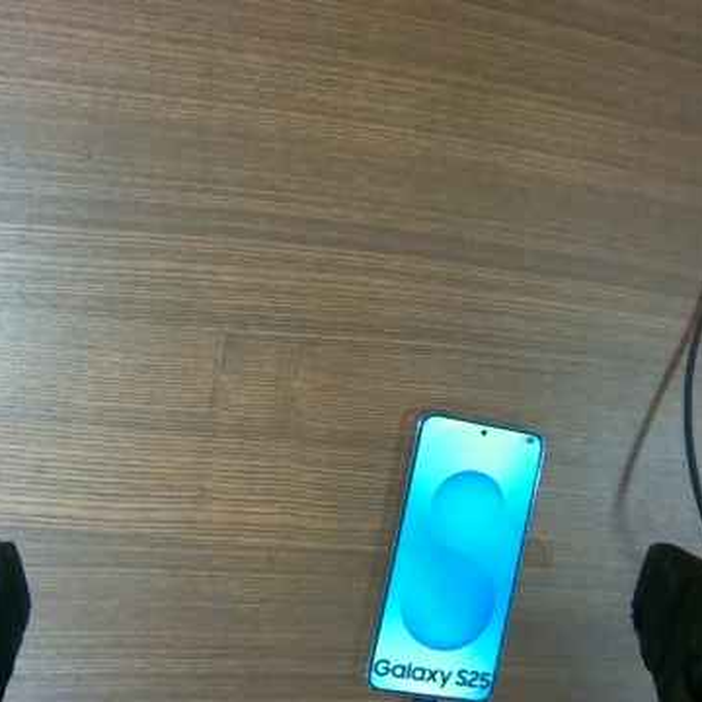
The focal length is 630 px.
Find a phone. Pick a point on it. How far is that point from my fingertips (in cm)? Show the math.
Where the fingertips would meet: at (332, 576), depth: about 9.5 cm
Phone: at (478, 461), depth: about 32.8 cm
Ahead = object depth - fingertip depth = 32.8 - 9.5 = 23.3 cm
Right of the fingertips: about 7.4 cm
Down from the fingertips: about 2.2 cm
Total distance = sqrt(ahead^2 + right^2 + down^2) = sqrt(23.3^2 + 7.4^2 + 2.2^2) = 24.5 cm
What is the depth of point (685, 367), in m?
0.359
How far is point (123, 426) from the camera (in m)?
0.305
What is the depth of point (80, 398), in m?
0.301
